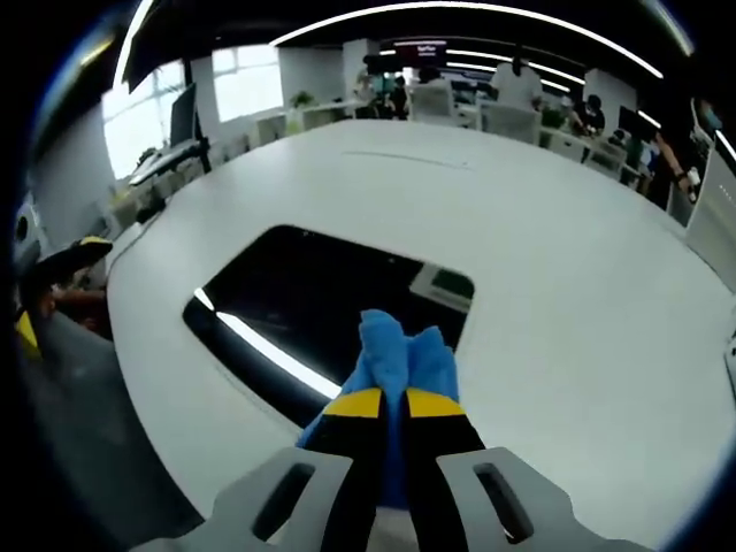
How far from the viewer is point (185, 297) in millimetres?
191

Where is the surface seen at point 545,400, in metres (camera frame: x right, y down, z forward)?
(0.106, 0.076, 0.116)

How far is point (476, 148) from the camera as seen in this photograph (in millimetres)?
547

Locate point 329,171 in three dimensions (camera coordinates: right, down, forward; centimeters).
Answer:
(-9.1, -19.9, 40.3)

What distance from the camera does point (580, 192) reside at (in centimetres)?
37.9

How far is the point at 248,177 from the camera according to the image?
0.440 m

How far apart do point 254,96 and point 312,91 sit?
4.730ft

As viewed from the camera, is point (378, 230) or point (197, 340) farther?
point (378, 230)

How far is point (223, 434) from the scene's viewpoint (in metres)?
0.107

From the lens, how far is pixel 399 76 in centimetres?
284.5

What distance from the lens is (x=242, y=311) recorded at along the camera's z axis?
0.172m

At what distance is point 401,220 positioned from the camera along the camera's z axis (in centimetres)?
26.6

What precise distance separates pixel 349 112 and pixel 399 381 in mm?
4601

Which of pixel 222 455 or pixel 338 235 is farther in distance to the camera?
pixel 338 235

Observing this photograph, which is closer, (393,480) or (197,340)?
(393,480)

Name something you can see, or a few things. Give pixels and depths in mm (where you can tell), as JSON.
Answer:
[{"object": "mirror", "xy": [311, 301]}, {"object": "table", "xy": [552, 230], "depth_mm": 254}, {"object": "cloth", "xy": [403, 359], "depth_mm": 115}]

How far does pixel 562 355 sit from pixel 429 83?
7.302 ft

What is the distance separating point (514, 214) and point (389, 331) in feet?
0.853
